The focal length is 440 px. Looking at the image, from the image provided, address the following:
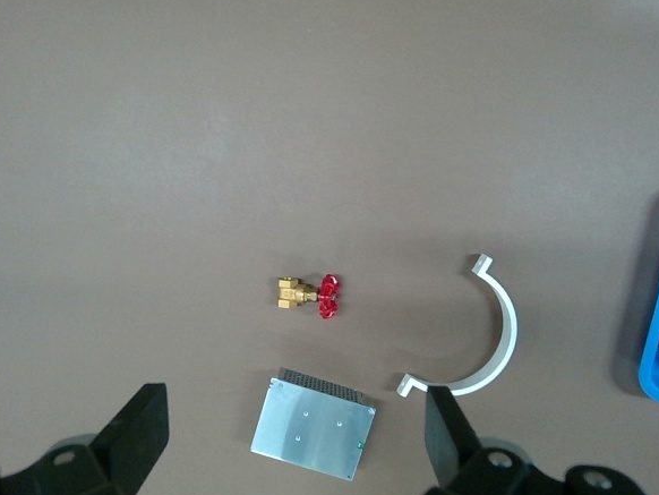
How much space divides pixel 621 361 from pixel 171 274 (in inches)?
22.63

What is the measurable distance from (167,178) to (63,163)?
13.1 centimetres

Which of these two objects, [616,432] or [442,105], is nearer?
[442,105]

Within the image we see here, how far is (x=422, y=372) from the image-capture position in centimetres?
55.6

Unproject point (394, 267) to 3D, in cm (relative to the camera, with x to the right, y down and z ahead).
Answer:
(8.0, 2.5, 54.3)

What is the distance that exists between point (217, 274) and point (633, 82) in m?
0.550

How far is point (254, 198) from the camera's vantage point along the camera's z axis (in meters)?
0.536

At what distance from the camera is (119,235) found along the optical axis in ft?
1.781

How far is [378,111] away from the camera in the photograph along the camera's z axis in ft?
1.721

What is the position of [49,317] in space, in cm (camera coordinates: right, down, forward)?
(-36.0, 9.0, 55.5)

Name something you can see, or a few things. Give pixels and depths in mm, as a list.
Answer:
- grey metal box (311, 429): 525 mm
- white curved clip (508, 334): 528 mm
- red wheel (330, 296): 504 mm

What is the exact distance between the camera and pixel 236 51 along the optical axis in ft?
1.703

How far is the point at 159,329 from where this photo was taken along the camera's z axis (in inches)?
21.83

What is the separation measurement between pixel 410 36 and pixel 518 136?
0.175 m

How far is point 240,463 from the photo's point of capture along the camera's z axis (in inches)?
22.49

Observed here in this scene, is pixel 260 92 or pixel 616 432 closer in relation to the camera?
pixel 260 92

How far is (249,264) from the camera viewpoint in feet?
1.787
